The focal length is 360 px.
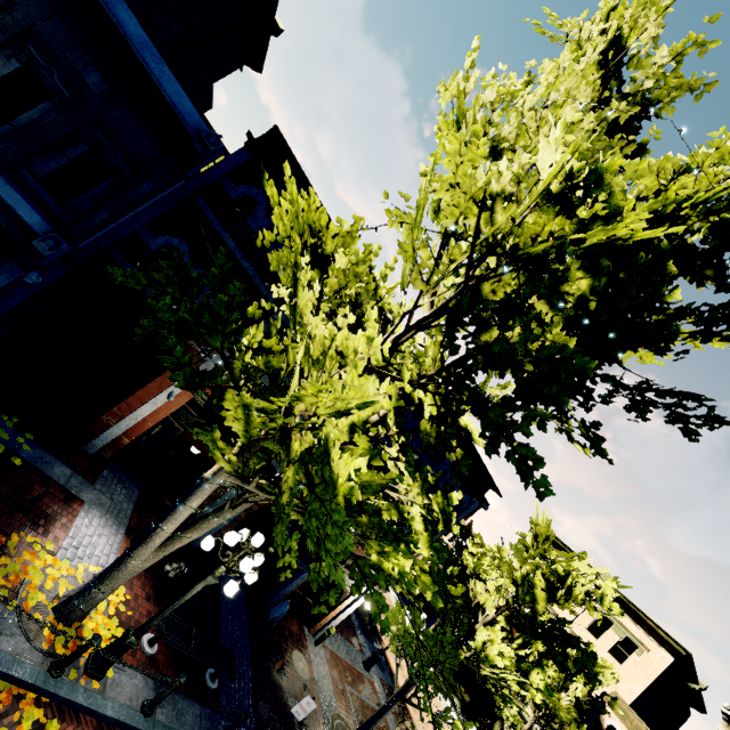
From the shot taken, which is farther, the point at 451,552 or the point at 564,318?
the point at 451,552

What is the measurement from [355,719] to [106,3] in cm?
2135

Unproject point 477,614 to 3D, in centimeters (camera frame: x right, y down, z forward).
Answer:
(414, 918, 1345)

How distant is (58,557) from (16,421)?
3.56 metres

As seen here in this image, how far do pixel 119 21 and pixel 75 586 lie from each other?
35.5ft

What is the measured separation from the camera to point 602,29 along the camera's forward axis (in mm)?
6531

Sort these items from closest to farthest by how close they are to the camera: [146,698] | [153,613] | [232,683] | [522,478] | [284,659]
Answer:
[522,478] → [146,698] → [153,613] → [232,683] → [284,659]

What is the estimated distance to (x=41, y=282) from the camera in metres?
8.84

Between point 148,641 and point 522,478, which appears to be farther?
point 148,641

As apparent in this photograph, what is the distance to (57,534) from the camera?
780cm

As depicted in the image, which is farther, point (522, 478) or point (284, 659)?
point (284, 659)

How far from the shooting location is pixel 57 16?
7047mm

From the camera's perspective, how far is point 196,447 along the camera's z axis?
951 centimetres

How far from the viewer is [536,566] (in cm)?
1155

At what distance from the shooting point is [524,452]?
148 inches

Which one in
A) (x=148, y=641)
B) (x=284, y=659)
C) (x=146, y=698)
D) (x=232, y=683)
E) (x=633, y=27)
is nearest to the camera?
(x=633, y=27)

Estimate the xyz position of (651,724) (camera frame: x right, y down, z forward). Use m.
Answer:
(21.13, 26.51, 26.89)

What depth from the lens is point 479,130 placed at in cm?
484

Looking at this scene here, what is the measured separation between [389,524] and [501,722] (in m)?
28.4

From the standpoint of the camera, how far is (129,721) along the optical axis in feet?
21.6

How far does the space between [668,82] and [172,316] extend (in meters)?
8.40

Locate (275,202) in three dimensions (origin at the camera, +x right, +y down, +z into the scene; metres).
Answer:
(-1.47, -2.68, 6.01)

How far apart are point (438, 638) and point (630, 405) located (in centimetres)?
960
